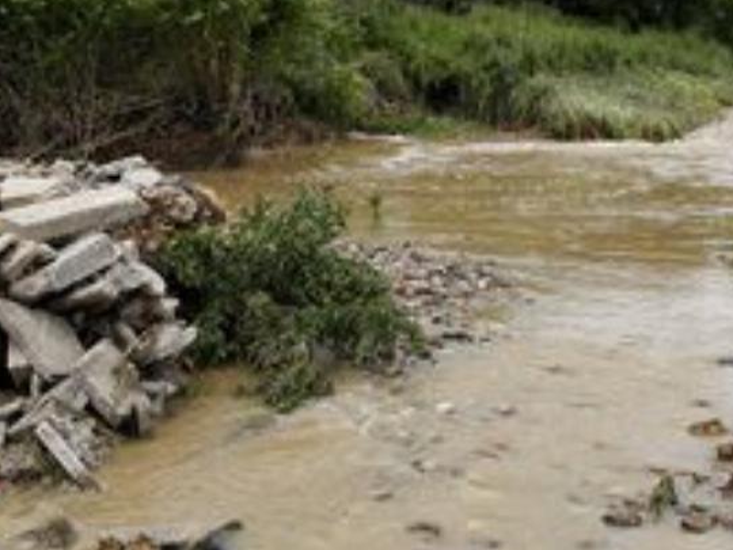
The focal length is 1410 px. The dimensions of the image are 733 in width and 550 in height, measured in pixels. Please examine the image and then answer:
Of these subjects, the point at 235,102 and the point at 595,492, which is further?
the point at 235,102

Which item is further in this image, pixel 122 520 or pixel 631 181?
pixel 631 181

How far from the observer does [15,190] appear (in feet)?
34.5

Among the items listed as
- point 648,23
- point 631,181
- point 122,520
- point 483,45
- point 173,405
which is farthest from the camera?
point 648,23

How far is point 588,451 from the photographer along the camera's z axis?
8415mm

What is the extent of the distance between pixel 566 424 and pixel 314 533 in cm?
234

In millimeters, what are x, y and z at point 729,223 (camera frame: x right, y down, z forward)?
(4468, -634, 17081)

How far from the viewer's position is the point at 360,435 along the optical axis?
343 inches

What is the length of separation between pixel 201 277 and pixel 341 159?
12195 mm

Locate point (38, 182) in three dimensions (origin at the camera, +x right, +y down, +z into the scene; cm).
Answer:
(-244, -68, 1074)

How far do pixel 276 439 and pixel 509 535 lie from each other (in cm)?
204

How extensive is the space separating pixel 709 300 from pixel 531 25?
1900cm

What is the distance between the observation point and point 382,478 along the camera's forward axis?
26.1 ft

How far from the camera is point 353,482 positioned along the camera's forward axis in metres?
7.92

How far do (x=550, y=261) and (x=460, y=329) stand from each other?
11.4 feet

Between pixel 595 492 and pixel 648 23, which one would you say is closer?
pixel 595 492

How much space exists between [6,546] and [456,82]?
22.1 metres

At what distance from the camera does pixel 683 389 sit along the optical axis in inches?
386

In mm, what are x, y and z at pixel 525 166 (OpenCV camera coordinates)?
(2498, -1688, 21881)

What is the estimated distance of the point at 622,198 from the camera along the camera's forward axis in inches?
737

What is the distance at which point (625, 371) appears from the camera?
10.2m

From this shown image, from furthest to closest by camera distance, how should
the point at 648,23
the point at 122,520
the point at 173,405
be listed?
the point at 648,23
the point at 173,405
the point at 122,520

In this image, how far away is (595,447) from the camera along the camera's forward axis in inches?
334
